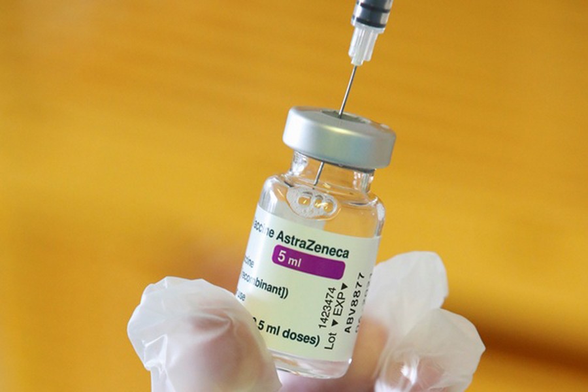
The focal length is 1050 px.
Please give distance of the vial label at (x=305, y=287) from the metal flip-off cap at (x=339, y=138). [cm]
2.7cm.
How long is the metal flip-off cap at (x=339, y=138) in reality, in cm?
1.9cm.
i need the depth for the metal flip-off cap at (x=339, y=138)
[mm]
184mm.
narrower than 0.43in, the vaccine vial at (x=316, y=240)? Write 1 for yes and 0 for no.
0
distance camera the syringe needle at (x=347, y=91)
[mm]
196mm.
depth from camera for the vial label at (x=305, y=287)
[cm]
18.6cm.
